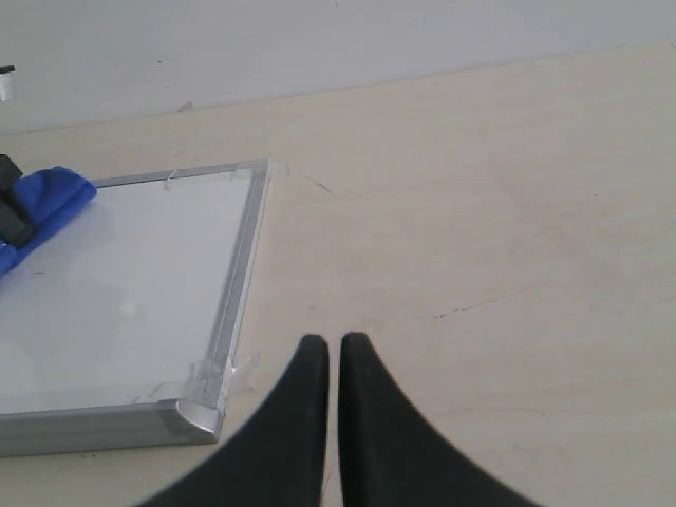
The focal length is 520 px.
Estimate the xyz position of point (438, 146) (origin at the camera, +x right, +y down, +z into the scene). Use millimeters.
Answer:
(100, -83, 508)

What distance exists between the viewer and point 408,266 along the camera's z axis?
0.382 meters

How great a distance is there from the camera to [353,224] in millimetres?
431

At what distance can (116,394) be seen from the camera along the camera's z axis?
331 millimetres

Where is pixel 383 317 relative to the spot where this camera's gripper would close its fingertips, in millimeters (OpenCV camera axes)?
(32, 26, 227)

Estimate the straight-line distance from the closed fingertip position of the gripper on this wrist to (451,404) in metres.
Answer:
0.194

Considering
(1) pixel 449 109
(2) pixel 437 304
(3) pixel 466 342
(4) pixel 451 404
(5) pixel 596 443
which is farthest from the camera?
(1) pixel 449 109

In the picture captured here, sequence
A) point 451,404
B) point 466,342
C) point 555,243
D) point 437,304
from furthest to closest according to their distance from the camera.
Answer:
1. point 555,243
2. point 437,304
3. point 466,342
4. point 451,404

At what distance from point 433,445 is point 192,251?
383 millimetres

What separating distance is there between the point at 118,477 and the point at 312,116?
423mm

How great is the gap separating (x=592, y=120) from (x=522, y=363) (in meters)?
0.303

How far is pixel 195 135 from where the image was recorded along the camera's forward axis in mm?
609

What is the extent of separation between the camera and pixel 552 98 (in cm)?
54.9

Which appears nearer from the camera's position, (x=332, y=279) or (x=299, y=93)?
(x=332, y=279)

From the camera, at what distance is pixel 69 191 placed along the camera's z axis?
1.556 feet

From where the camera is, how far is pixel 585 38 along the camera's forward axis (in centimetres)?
61.9

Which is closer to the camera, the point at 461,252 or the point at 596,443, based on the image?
the point at 596,443

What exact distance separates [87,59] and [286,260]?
42.2 cm

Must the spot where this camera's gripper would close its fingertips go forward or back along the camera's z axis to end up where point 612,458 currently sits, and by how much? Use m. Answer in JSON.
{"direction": "forward", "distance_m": 0.135}

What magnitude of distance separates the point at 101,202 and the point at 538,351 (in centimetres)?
42.1

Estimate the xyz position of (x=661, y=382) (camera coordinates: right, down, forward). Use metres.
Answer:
(0.175, 0.082, 0.282)

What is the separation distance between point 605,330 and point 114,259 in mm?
372

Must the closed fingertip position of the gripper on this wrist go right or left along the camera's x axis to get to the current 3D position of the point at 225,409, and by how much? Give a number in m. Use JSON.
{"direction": "left", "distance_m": 0.066}

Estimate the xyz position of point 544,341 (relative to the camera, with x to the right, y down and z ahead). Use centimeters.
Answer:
(12.4, 6.6, 31.4)

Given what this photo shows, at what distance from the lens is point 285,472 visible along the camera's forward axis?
0.214 ft

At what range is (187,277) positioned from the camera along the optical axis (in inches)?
16.09
